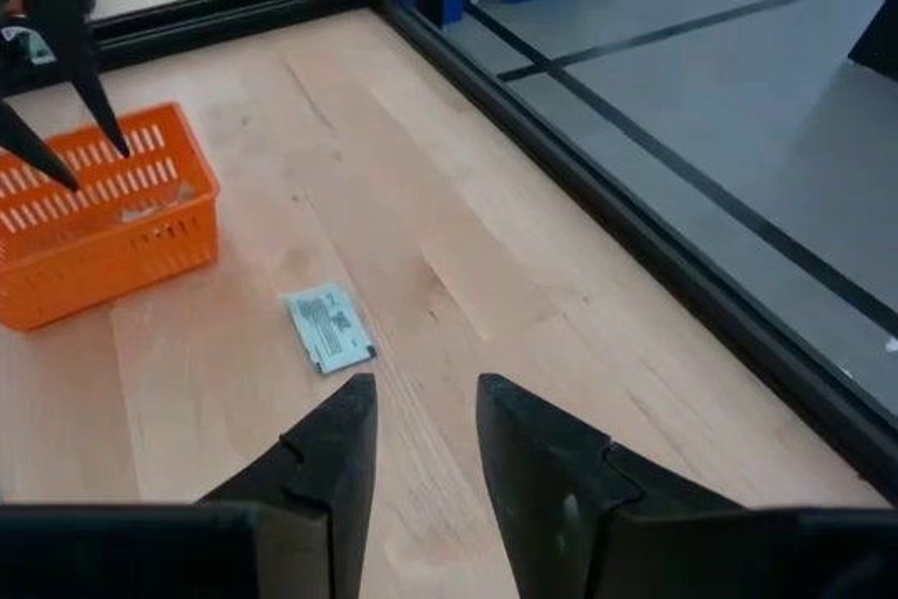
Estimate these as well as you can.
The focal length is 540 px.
The paper near (338, 343) measures 3.4 cm across.
Checking the paper near (338, 343) against the orange bin near (39, 230), the one with less depth is the paper.
A string stretched from the orange bin near (39, 230) to the paper near (338, 343) would measure 22.7 cm.
